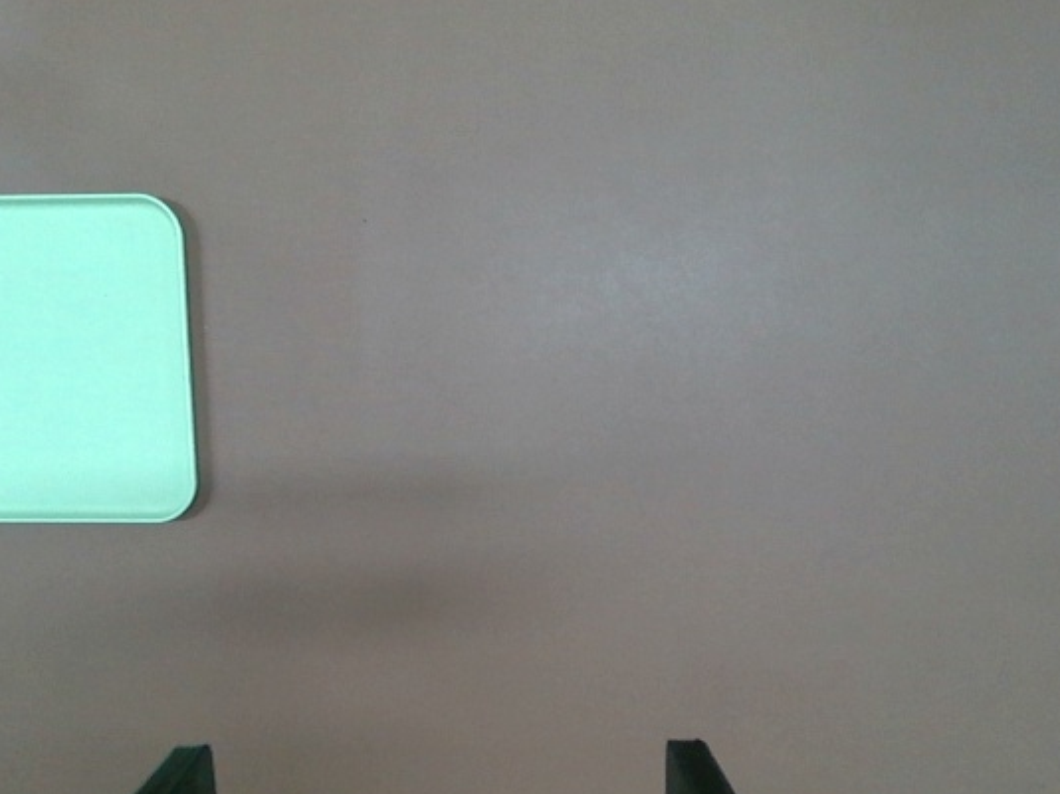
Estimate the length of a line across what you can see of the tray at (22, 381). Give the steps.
Real size ≈ 26.7 cm
Edges: (24, 197), (24, 519)
Apparent size = 519 - 197 = 322 px
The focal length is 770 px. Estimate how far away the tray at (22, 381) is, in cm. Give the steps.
Distance from the camera = focal length × real size / apparent size = 770 × 26.7 / 322 = 63.8 cm
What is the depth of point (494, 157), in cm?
59.7
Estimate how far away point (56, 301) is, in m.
0.624
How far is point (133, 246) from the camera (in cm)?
61.5
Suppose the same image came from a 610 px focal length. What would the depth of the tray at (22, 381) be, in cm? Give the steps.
Distance from the camera = focal length × real size / apparent size = 610 × 26.7 / 322 = 50.6 cm
